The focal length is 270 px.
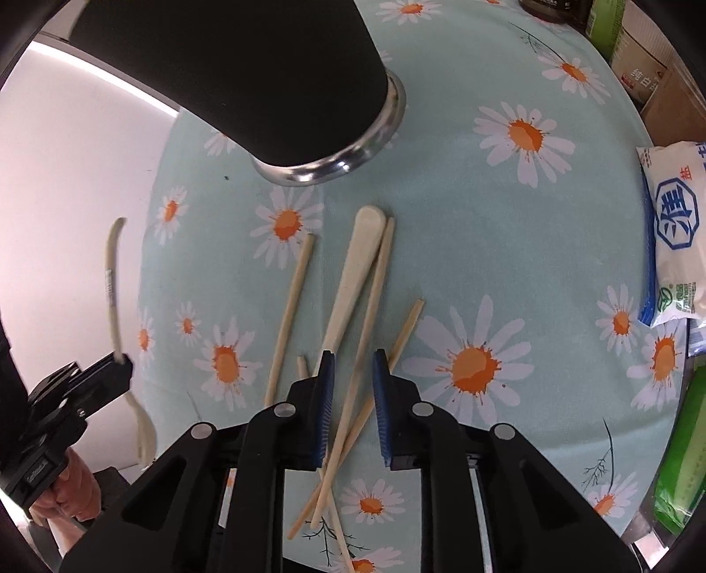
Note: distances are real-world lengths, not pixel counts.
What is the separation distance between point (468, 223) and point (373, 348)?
0.079 meters

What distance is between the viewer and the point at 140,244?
3.470 ft

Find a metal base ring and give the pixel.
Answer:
[353,154]

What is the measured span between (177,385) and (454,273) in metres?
0.232

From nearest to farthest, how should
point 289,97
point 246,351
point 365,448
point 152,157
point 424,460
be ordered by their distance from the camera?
1. point 424,460
2. point 289,97
3. point 365,448
4. point 246,351
5. point 152,157

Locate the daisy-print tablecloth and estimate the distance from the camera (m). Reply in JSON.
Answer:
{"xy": [486, 221], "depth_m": 0.120}

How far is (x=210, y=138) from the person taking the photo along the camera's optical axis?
0.203 m

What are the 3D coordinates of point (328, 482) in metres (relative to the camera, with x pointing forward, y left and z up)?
(0.132, 0.013, -0.113)

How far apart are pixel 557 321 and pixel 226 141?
0.272 metres

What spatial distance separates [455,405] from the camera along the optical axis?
0.119m

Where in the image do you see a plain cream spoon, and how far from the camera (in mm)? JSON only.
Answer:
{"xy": [353, 273], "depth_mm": 138}

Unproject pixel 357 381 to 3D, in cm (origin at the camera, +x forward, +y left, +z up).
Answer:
(13.6, -0.4, -4.7)

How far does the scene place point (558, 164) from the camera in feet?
0.343

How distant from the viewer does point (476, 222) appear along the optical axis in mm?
122

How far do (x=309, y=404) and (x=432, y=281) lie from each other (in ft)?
0.267

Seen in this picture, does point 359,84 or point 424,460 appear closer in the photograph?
point 424,460

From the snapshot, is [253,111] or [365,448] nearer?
[253,111]

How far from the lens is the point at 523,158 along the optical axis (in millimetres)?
113

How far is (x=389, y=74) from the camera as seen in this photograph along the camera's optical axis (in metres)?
0.139

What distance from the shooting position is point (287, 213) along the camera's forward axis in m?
0.161
